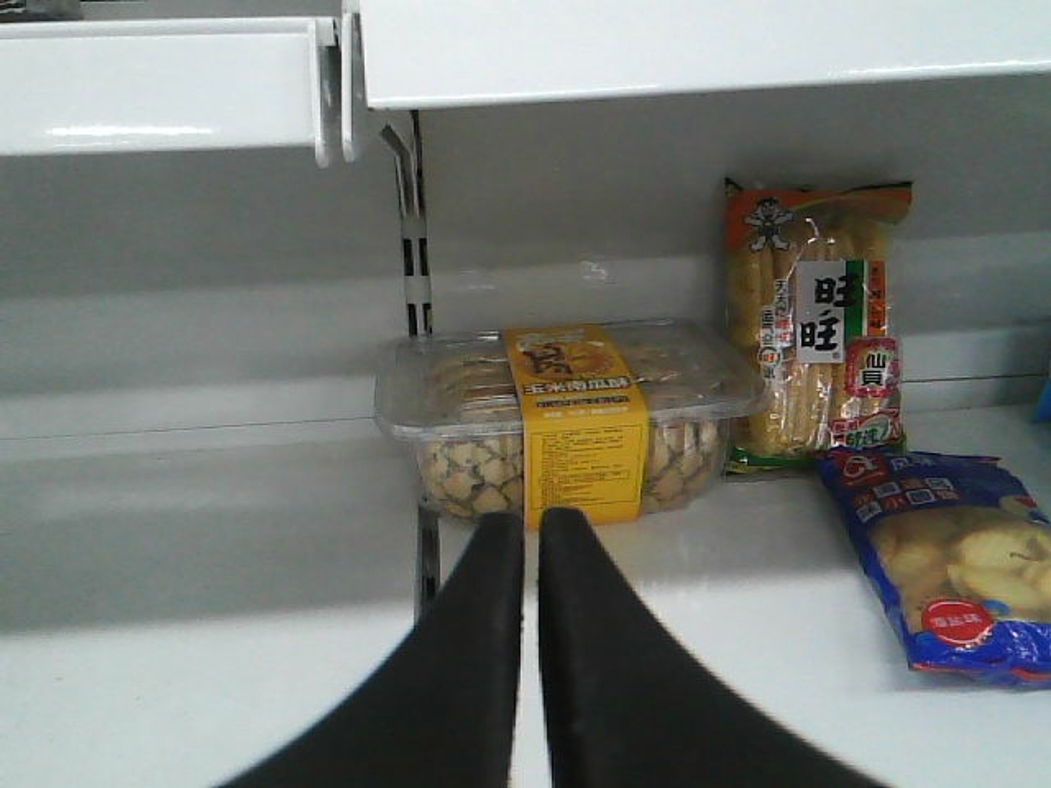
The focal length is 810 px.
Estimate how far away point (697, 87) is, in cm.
20.0
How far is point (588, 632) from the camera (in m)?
0.083
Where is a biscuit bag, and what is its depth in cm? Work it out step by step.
Position in the image: (808, 304)
Edges: (814, 455), (818, 191)
Apparent span = √((818 − 814)² + (455 − 191)²) = 264 px
True span ≈ 18.3 cm
Depth = focal length × true span / apparent span = 810 × 18.3 / 264 = 56.1 cm
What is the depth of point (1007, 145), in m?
0.592
